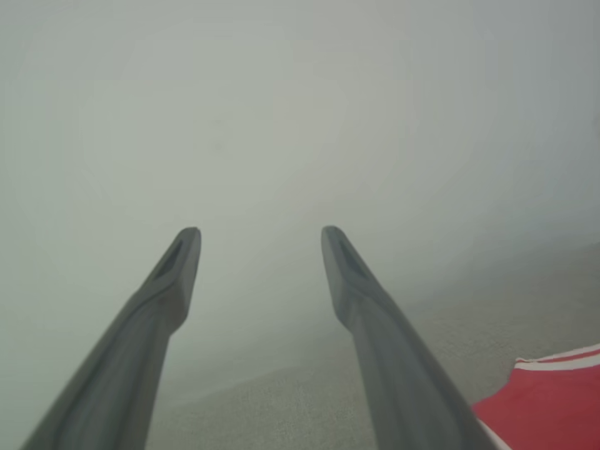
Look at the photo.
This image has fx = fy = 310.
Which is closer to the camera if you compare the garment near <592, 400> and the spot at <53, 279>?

The garment near <592, 400>, by the look of it.

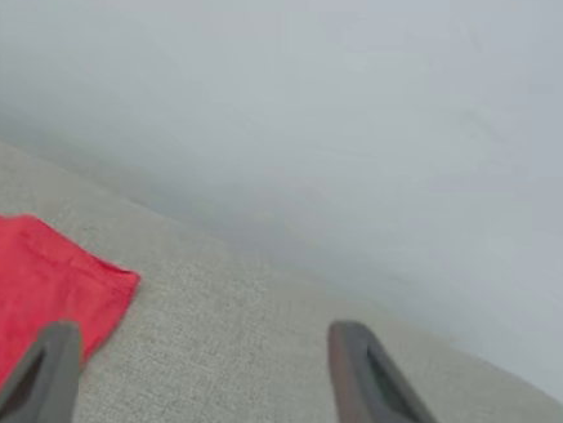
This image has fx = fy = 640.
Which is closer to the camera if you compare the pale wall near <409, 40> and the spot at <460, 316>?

The pale wall near <409, 40>, by the look of it.

